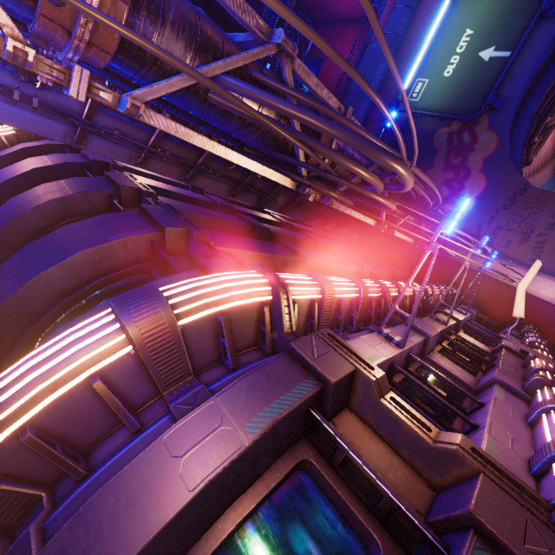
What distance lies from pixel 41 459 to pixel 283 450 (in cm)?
263

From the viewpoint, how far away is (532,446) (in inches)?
173

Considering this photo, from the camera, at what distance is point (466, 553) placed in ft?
7.19

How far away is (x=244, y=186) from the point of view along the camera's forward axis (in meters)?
10.0

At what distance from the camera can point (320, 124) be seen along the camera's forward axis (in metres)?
4.22

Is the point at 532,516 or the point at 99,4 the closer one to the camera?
the point at 532,516

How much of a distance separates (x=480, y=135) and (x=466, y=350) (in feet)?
51.4

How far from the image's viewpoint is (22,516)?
3.01 m

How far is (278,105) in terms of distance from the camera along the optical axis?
4191 millimetres

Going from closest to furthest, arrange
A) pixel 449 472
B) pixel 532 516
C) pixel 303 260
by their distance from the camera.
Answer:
pixel 532 516
pixel 449 472
pixel 303 260

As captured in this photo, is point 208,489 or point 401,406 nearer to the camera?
point 208,489

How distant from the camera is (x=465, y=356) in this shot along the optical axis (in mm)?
9719

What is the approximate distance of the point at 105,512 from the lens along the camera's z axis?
2.43 meters

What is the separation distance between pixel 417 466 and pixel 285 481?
1486mm

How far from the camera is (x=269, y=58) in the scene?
31.1ft

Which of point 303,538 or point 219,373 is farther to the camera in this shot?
point 219,373

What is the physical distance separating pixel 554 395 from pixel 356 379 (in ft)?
16.5

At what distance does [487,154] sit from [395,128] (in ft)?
63.6

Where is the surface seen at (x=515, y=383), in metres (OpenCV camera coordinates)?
(5.59, 2.50, 6.52)

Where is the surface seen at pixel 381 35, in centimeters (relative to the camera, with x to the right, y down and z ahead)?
(77, -179, 205)

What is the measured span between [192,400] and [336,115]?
5177 millimetres

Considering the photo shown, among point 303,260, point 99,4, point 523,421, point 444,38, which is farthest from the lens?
point 444,38

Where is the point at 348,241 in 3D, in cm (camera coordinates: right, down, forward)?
(625, -318, 2455)
